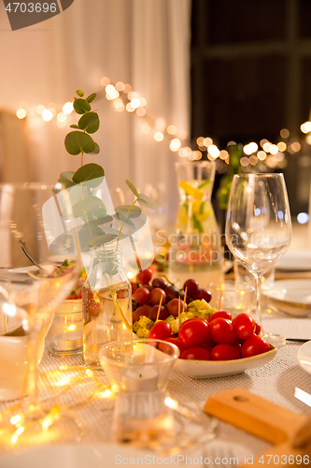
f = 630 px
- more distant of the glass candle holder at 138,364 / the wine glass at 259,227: the wine glass
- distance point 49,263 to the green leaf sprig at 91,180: 5.2 inches
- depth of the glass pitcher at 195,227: 42.9 inches
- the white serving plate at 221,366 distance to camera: 27.5 inches
